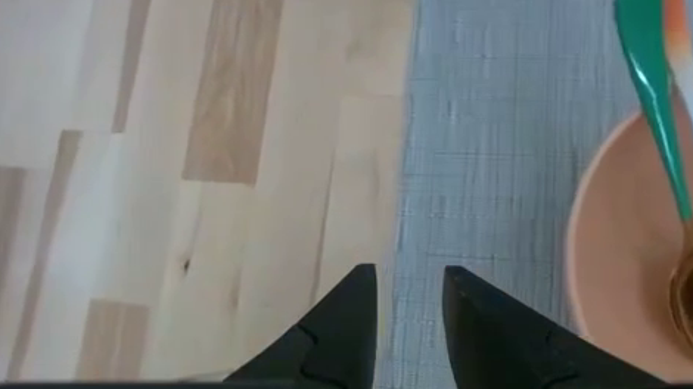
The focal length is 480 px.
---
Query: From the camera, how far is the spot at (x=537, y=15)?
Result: 26.9 centimetres
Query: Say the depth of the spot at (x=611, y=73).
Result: 25.2 centimetres
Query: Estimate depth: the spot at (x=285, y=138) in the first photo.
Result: 27.7 centimetres
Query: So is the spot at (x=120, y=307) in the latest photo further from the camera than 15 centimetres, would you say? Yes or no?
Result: yes
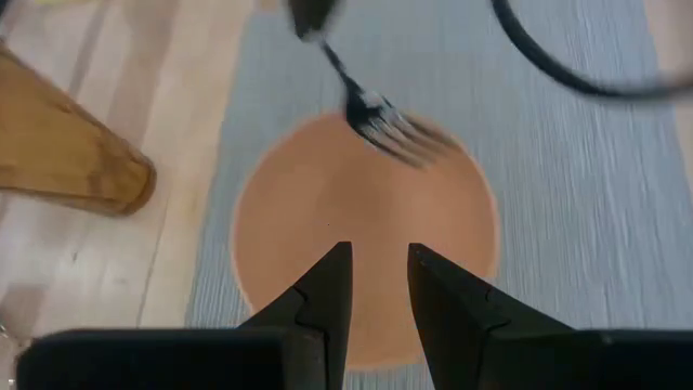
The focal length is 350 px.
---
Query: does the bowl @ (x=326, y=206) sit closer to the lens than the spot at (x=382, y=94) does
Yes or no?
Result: yes
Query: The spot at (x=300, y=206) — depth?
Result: 25.6 centimetres
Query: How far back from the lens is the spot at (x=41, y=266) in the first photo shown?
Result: 29.0 centimetres
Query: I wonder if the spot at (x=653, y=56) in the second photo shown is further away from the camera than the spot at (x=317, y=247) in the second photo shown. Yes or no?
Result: yes
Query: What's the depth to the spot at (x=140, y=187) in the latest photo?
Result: 31.8 centimetres
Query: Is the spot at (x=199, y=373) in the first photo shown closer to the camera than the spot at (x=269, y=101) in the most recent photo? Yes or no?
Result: yes
